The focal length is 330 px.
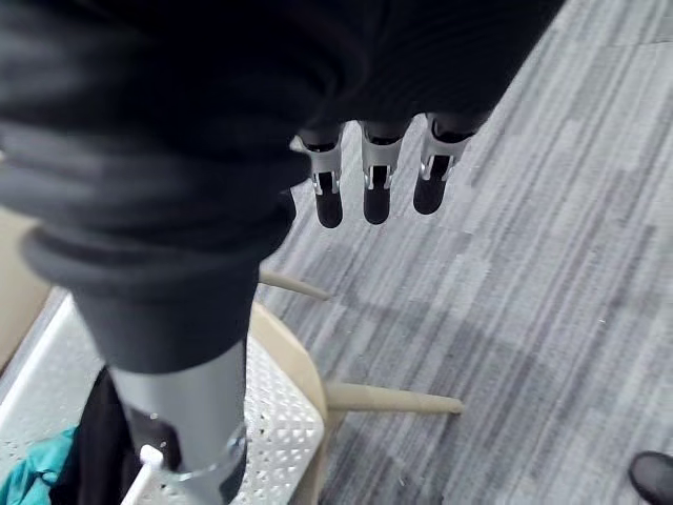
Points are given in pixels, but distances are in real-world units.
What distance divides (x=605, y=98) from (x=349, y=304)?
0.63 m

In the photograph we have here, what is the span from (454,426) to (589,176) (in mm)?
495

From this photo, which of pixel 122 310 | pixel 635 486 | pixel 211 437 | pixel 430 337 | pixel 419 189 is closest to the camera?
pixel 122 310

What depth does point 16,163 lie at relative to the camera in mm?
50

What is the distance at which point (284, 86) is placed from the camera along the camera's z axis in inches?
2.12

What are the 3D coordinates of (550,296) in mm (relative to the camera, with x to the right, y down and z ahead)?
(379, 45, 551)

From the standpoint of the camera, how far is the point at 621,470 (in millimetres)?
435

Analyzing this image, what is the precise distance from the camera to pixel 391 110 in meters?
0.08

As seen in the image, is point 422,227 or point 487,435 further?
point 422,227

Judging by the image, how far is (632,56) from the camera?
2.027 feet

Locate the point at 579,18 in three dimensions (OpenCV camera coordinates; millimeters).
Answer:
(552, -533, 699)

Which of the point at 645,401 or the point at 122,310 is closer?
the point at 122,310

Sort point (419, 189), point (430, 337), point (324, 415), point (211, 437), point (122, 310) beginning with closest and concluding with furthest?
point (122, 310)
point (211, 437)
point (419, 189)
point (324, 415)
point (430, 337)

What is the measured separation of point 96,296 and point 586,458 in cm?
62.4

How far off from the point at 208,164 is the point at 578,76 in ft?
2.90

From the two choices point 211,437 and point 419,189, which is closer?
point 211,437

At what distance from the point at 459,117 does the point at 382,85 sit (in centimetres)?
4.2

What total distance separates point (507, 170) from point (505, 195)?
0.06 metres

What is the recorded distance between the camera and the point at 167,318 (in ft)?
0.21

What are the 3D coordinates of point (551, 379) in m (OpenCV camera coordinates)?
(0.352, 0.169, 0.510)

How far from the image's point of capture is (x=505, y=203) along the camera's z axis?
0.64 metres

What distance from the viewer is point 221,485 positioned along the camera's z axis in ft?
0.35

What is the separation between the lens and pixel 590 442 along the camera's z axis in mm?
461
